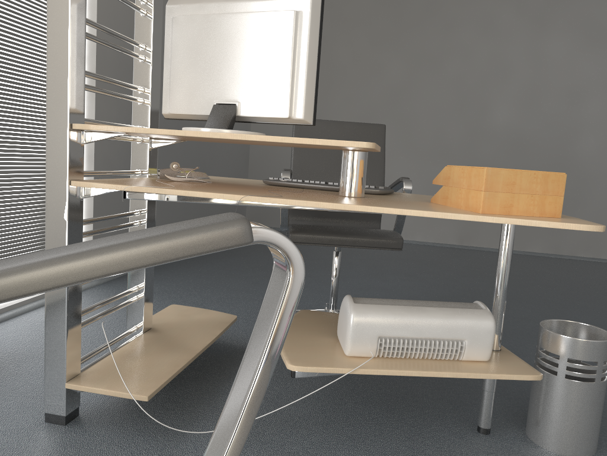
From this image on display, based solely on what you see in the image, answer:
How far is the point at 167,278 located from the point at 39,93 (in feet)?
4.45

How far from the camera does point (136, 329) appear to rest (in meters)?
2.01

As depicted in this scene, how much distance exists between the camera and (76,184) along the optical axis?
1465mm

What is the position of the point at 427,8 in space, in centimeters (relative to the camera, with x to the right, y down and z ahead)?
(131, -231, 553)

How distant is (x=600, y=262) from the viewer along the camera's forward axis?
5434 mm

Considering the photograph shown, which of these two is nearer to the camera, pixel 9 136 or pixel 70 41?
pixel 70 41

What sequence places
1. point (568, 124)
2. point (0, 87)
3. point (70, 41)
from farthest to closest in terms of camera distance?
point (568, 124) > point (0, 87) > point (70, 41)

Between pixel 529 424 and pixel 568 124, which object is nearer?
pixel 529 424

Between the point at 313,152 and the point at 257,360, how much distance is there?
230 centimetres

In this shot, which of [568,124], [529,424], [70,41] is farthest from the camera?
[568,124]

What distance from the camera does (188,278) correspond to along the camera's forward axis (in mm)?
3504

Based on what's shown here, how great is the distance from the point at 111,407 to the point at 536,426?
1356 millimetres

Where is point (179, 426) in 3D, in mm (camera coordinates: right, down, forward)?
(-381, 607, 1614)

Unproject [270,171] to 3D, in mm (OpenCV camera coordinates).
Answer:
(-378, -651, 6047)

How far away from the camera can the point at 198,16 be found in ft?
5.11

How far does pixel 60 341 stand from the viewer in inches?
60.5

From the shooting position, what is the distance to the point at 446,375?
1456 millimetres

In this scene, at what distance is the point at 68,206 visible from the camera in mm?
1483

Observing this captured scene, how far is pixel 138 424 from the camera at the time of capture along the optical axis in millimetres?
1604

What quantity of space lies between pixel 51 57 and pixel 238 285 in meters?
2.15

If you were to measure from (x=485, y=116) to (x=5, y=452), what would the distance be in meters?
5.25

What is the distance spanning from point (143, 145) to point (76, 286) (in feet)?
1.98
